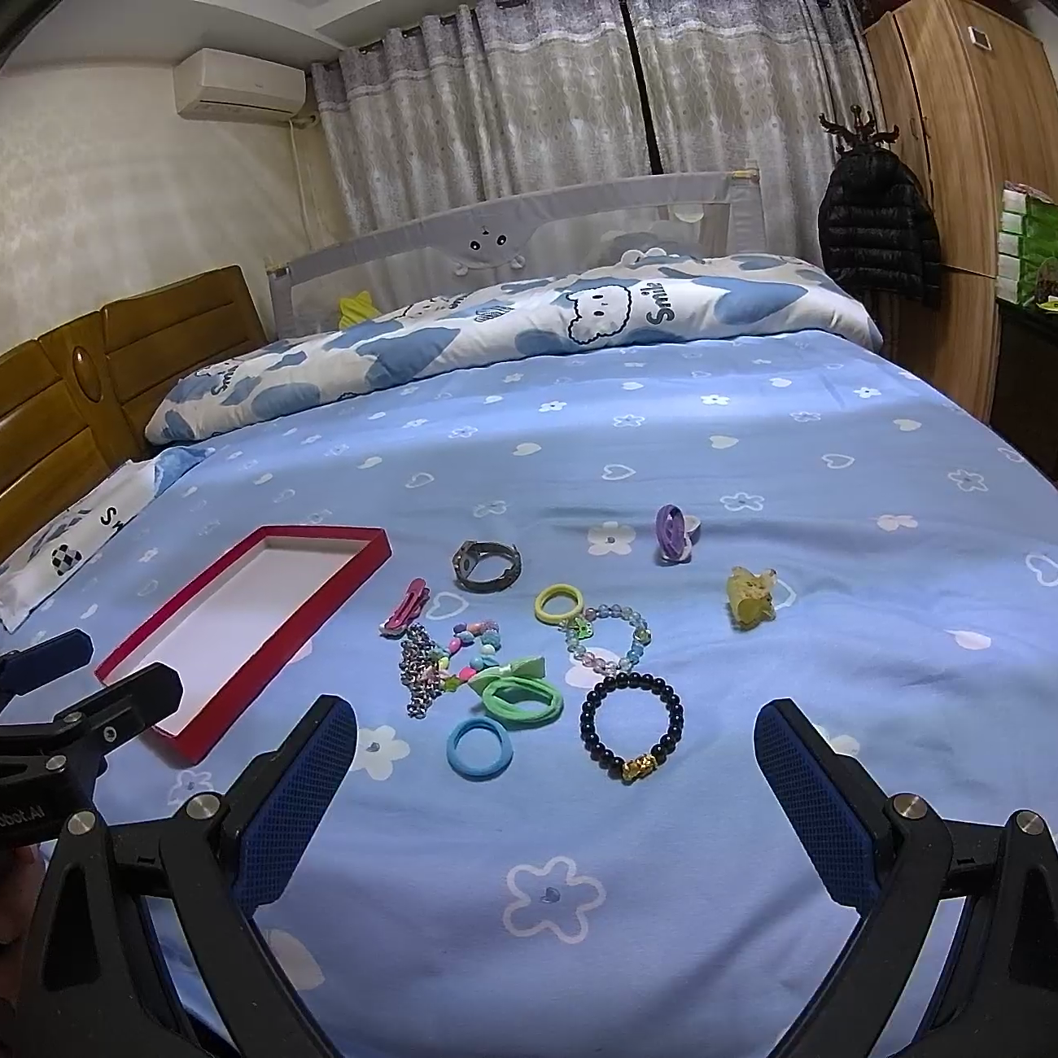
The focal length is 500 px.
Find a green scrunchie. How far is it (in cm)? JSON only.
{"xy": [502, 696], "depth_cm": 28.7}
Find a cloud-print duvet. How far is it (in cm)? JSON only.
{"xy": [652, 299], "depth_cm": 101.5}
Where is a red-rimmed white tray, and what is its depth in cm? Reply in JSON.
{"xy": [254, 608], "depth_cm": 43.9}
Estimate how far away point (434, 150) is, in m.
1.798
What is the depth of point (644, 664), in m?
0.300
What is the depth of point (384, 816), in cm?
22.9
